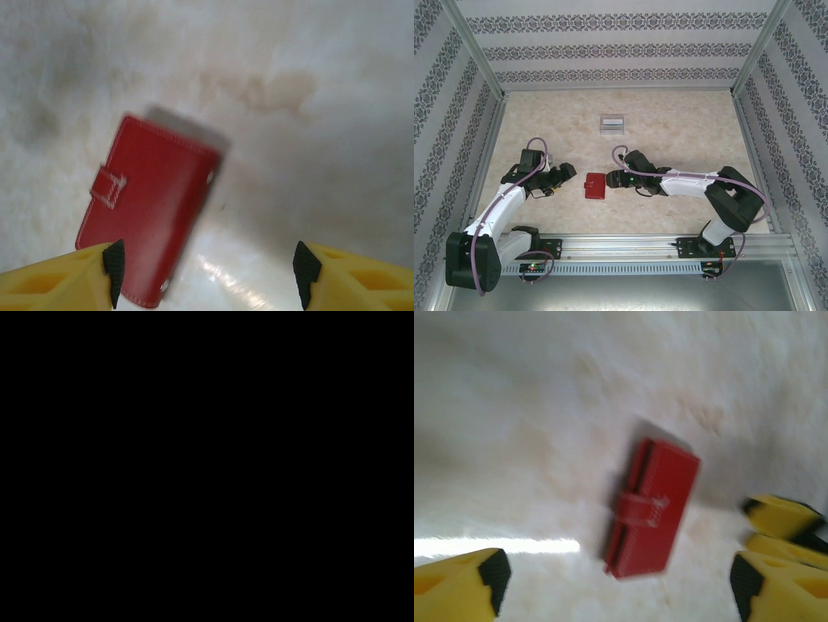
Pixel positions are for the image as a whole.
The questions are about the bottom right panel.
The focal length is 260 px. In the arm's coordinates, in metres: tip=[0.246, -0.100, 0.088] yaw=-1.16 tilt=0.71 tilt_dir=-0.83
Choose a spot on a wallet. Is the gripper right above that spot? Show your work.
Wallet: at (653, 509)
Spot straight below the gripper: (536, 501)
Error right in the picture: about 0.078 m
Error up in the picture: about -0.018 m
Picture right, in the arm's axes = (cos(yaw), sin(yaw)) = (cos(-1.16), sin(-1.16)) = (0.399, -0.917)
Picture up, in the arm's axes = (-sin(yaw), cos(yaw)) = (0.917, 0.399)
Move = error right * picture right + error up * picture up = 0.078 * (0.399, -0.917) + (-0.018) * (0.917, 0.399) = (0.015, -0.079) m
Target = tip + move = (0.246, -0.100) + (0.015, -0.079) = (0.261, -0.179) m
Distance to move = sqrt(0.015^2 + (-0.079)^2) = 0.080 m
Lined up (within 0.02 m)? 0.080 >= 0.02, so no
